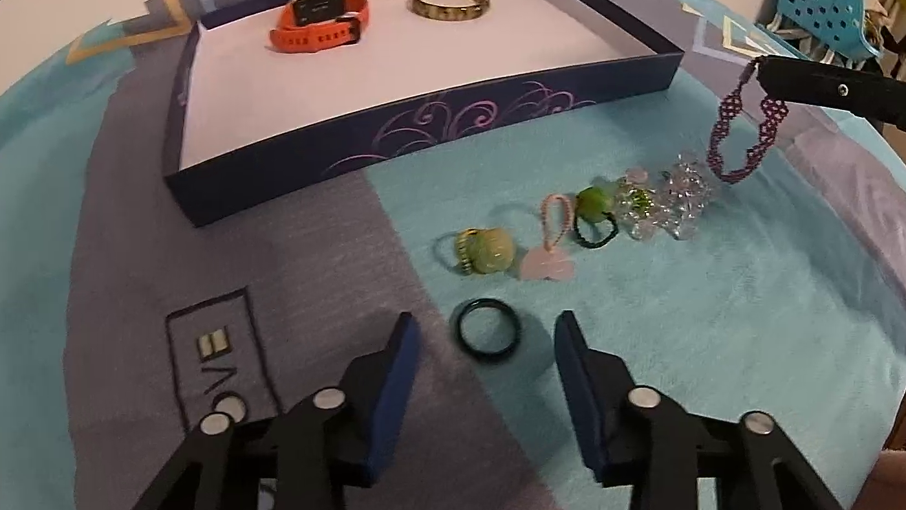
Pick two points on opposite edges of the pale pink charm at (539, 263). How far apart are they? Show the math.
Physical size ~ 2.1 cm
Endpoints: (520, 263), (573, 263)
Size in the image = 573 - 520 = 53 px
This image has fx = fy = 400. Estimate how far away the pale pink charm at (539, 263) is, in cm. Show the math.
Depth = focal length * physical size / size in the image = 400 * 2.1 / 53 = 15.8 cm
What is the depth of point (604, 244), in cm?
15.7
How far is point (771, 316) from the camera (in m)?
0.143
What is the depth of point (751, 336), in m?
0.136
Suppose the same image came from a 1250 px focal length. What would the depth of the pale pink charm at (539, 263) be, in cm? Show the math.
Depth = focal length * physical size / size in the image = 1250 * 2.1 / 53 = 49.5 cm
